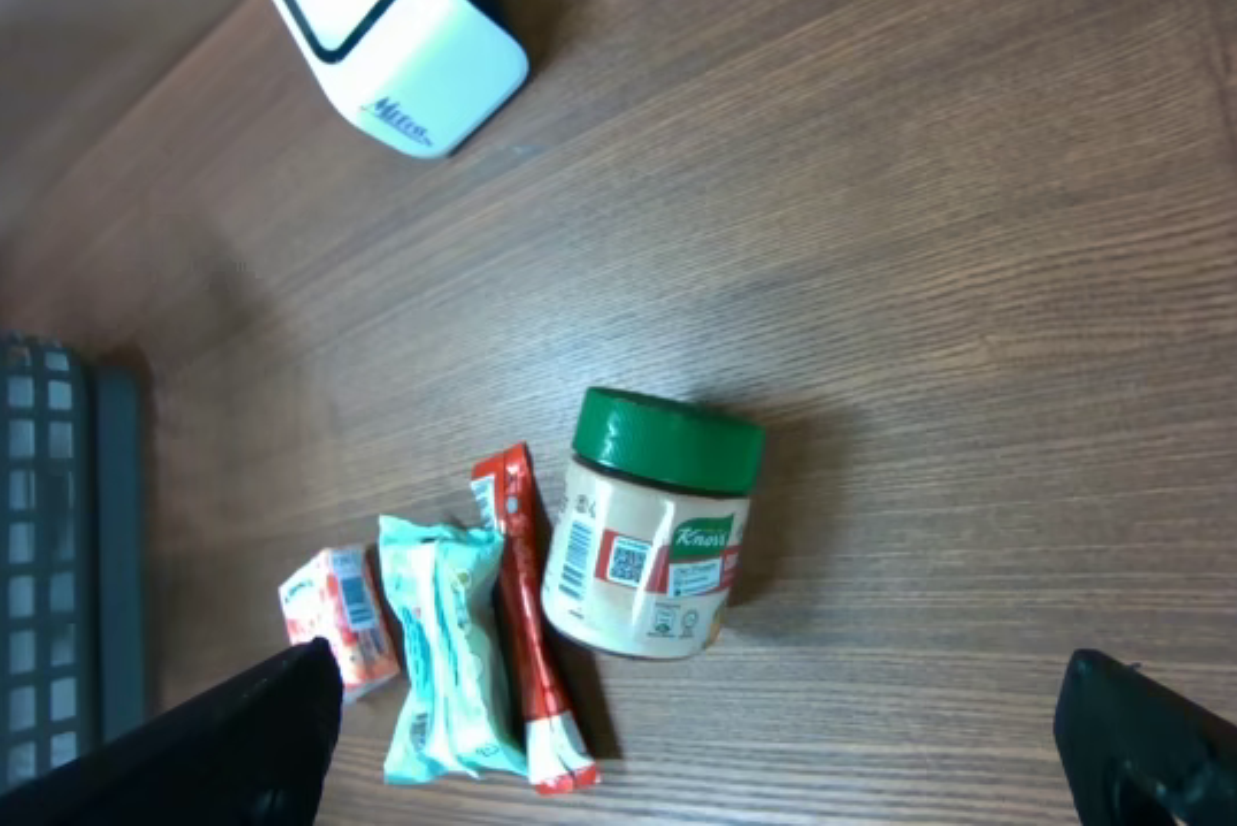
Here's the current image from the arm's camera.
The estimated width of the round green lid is 2.6 cm.
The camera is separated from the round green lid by 23.9 cm.
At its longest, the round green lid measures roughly 6.3 cm.
